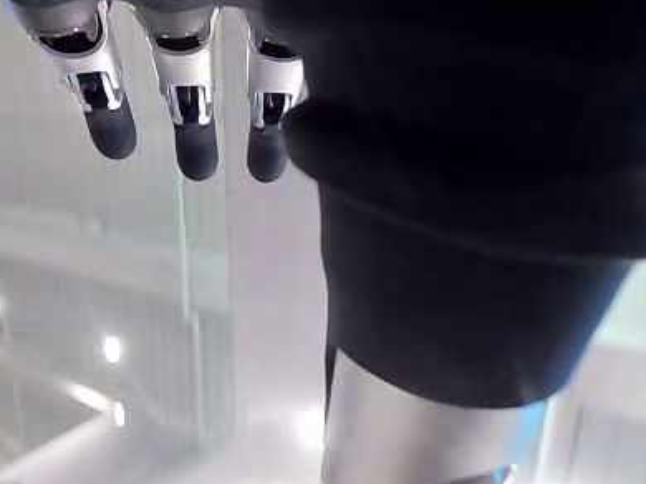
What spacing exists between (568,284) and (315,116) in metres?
0.033

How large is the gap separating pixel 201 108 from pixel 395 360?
5.23 inches

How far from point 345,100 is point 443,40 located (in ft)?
0.039

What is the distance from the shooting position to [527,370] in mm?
61

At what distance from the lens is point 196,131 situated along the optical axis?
180 millimetres

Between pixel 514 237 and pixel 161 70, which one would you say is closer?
pixel 514 237

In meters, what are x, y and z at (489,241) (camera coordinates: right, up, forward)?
(0.017, 0.000, 0.053)

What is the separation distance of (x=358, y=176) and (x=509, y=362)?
0.028m

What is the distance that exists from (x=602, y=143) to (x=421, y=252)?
0.020 m

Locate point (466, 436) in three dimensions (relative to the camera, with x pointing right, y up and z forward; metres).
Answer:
(0.018, -0.024, 0.063)

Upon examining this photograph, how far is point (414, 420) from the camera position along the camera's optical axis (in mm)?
64

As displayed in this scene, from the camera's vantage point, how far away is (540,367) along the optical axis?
6.1cm

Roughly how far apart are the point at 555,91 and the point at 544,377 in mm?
34

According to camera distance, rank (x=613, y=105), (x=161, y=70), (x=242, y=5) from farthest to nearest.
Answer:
(x=161, y=70) → (x=242, y=5) → (x=613, y=105)

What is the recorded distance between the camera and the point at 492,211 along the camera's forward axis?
0.052 meters

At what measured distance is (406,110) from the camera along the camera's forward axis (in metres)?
0.052

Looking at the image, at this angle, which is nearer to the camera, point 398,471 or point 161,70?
point 398,471

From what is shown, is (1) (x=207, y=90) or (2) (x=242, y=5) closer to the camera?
(2) (x=242, y=5)

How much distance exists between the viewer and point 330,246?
63mm

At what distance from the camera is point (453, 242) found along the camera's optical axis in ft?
0.178

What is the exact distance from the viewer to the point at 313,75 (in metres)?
0.057

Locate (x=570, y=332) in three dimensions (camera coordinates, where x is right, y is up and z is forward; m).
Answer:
(0.028, -0.010, 0.059)

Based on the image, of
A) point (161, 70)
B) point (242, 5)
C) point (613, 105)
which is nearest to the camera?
point (613, 105)
